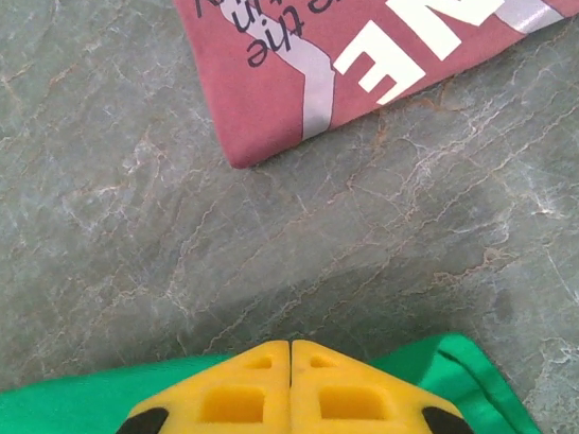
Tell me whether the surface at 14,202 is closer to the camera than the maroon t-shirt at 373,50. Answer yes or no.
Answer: no
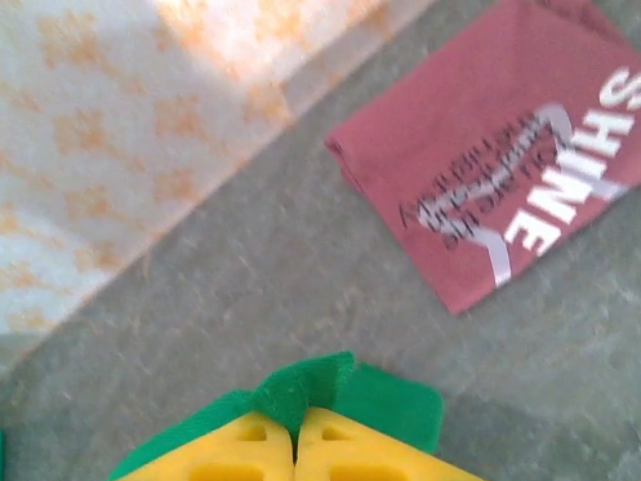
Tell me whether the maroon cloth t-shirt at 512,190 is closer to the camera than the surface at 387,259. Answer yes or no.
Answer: yes
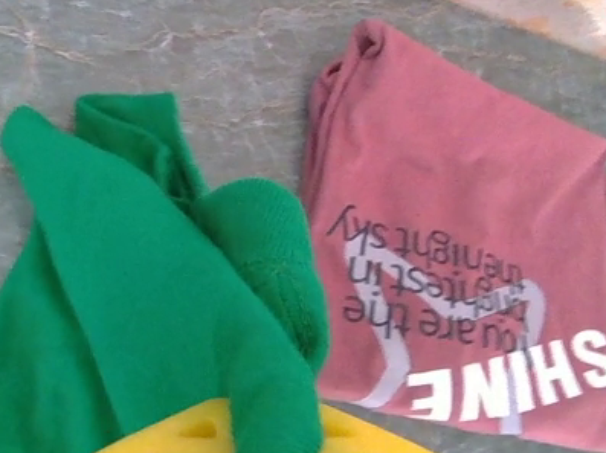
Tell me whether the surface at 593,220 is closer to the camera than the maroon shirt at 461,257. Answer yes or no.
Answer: no
